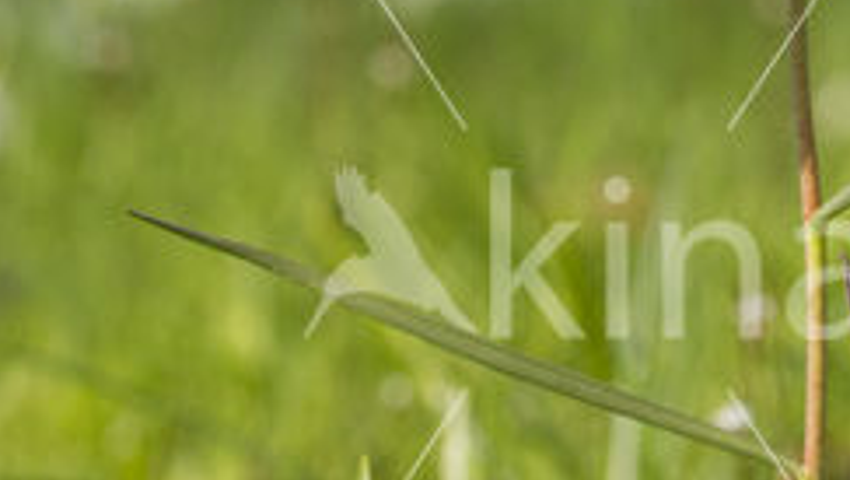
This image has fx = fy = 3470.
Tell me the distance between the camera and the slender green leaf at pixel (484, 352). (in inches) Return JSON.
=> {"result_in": 14.7}
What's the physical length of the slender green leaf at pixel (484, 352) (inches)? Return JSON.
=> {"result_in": 2.9}
